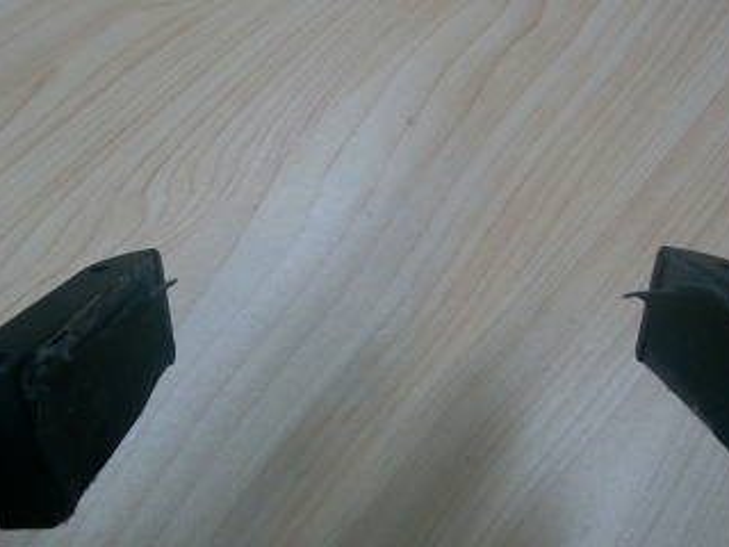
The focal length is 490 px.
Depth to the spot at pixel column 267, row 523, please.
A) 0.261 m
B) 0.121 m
B
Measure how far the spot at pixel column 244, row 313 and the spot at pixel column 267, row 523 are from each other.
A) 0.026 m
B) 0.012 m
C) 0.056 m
C
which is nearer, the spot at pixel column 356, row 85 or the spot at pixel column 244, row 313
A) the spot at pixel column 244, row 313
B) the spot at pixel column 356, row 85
A
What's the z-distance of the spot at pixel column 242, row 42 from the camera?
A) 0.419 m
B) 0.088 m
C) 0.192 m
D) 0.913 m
C
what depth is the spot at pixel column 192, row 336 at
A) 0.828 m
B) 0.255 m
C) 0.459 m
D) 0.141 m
D
